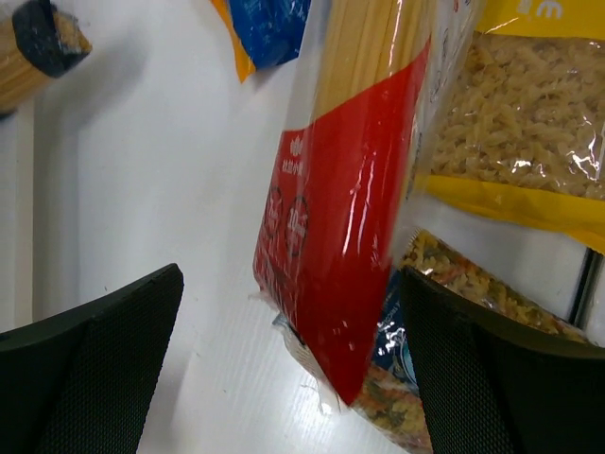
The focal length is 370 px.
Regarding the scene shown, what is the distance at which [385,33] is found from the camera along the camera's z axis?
10.7 centimetres

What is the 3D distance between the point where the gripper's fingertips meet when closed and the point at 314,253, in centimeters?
3.4

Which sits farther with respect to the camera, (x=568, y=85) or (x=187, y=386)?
(x=187, y=386)

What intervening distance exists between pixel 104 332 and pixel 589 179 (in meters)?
0.265

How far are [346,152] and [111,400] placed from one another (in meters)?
0.094

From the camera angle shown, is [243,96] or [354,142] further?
[243,96]

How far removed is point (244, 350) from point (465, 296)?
19.1cm

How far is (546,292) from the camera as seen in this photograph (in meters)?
0.277

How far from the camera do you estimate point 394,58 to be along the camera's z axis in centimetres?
10.7

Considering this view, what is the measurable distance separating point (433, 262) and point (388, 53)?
0.566 feet

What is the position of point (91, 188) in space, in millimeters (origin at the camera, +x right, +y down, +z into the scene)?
(-222, -44, 387)

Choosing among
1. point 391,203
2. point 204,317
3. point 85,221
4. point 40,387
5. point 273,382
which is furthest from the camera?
point 85,221

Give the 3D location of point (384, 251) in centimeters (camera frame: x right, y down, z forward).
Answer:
(2.4, 0.6, 11.1)

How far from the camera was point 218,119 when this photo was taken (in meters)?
0.361

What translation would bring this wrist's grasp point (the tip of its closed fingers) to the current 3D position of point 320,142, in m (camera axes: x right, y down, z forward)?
(0.012, -0.045, -0.031)

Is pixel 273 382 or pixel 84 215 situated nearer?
pixel 273 382

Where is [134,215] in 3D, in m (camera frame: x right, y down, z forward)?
(-0.168, -0.015, 0.371)

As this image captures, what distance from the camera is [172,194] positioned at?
363mm

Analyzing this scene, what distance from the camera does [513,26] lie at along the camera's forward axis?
0.255m

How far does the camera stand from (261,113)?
35.1 centimetres

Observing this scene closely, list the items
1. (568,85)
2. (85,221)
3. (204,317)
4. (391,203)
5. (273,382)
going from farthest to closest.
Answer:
(85,221), (204,317), (273,382), (568,85), (391,203)

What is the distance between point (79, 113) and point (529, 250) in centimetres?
45.8

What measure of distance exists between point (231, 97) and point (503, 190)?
0.837ft

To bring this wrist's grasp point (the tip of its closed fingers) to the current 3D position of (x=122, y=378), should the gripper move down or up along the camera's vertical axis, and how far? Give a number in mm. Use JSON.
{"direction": "down", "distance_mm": 25}

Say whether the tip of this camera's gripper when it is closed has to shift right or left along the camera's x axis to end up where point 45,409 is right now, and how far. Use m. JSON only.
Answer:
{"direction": "left", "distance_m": 0.045}

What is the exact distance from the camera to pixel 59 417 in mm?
77

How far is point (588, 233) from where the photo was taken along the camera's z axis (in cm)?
23.3
